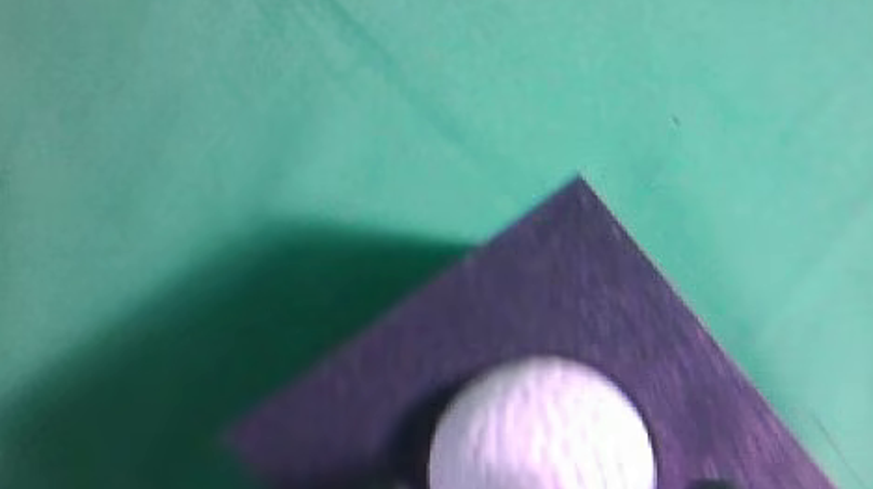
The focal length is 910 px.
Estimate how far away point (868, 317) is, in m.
0.25
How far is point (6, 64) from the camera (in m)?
0.25
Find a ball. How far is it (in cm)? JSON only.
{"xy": [540, 467], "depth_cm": 14.3}
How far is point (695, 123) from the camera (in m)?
0.26
